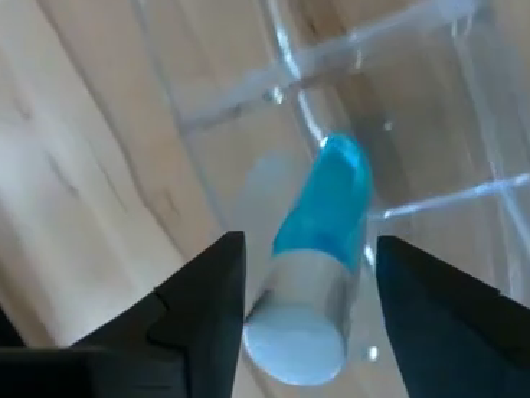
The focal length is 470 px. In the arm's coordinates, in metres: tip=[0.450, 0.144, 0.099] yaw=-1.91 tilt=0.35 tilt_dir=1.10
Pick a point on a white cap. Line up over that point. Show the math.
White cap: pixel (298, 343)
Where the gripper would land: (311, 253)
Error right in the image: about 0.005 m (as if seen from straight overhead; perspective puts the point's pixel left of the landing spot)
Error up in the image: about -0.003 m
Image right, in the arm's axes = (cos(yaw), sin(yaw)) = (cos(-1.91), sin(-1.91)) = (-0.333, -0.943)
Image up, in the arm's axes = (-sin(yaw), cos(yaw)) = (0.943, -0.333)
Move = error right * image right + error up * image up = 0.005 * (-0.333, -0.943) + (-0.003) * (0.943, -0.333) = (-0.004, -0.004) m
Target = tip + move = (0.450, 0.144) + (-0.004, -0.004) = (0.446, 0.140) m
Length of the move = sqrt((-0.004)^2 + (-0.004)^2) = 0.006 m
Lined up before the move (within 0.02 m)? 0.006 < 0.02, so yes
